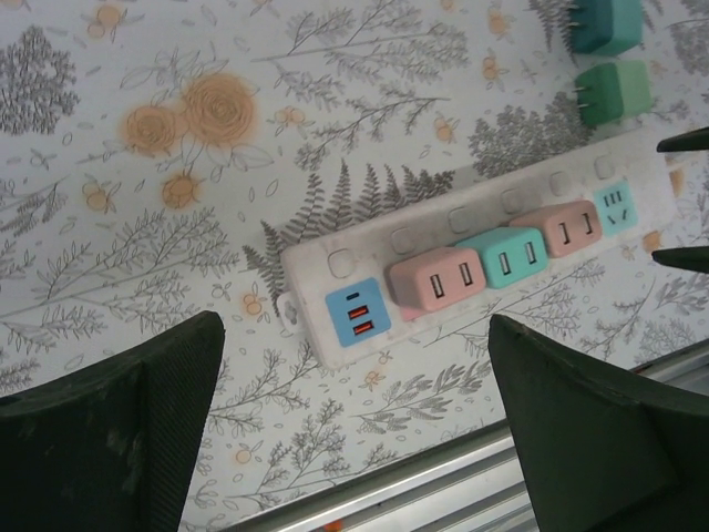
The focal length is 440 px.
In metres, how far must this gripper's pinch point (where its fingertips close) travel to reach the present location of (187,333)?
0.055

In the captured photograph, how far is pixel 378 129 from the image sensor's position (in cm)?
29.6

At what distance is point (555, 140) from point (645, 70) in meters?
0.084

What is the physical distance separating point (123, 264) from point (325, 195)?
0.129 metres

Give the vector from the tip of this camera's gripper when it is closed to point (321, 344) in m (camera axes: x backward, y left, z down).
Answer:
(-0.106, 0.018, 0.027)

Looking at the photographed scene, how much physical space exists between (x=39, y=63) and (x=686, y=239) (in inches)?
19.55

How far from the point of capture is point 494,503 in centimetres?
32.6

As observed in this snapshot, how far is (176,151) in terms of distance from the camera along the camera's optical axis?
26.0cm

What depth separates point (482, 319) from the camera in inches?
12.61

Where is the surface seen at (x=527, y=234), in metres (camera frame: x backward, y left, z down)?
(-0.240, -0.098, -0.018)

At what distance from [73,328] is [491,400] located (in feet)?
0.926

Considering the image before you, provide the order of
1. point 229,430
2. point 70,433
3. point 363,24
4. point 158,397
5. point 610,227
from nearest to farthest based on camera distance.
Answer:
point 70,433 < point 158,397 < point 229,430 < point 363,24 < point 610,227

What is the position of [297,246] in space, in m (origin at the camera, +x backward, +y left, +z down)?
(-0.252, 0.031, -0.012)

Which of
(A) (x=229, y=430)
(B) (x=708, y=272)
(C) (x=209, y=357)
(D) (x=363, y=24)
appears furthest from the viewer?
(D) (x=363, y=24)

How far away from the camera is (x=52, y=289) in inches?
9.55

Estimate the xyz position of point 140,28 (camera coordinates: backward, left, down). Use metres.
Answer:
(-0.253, 0.124, -0.141)

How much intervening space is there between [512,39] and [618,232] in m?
0.165

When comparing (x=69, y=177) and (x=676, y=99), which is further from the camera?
(x=676, y=99)

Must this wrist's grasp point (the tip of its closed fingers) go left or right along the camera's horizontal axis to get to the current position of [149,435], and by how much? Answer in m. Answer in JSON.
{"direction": "left", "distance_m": 0.047}

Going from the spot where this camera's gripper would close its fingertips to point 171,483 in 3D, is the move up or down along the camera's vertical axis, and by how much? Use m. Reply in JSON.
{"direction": "down", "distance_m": 0.036}

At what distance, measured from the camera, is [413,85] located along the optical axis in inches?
11.92

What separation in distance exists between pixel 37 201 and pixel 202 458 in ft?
0.584

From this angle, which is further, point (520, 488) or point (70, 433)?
point (520, 488)

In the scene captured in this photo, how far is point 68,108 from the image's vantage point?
0.799ft

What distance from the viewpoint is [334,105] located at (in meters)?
0.287

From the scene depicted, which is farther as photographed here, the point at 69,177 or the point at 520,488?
the point at 520,488

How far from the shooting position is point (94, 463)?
0.256 ft
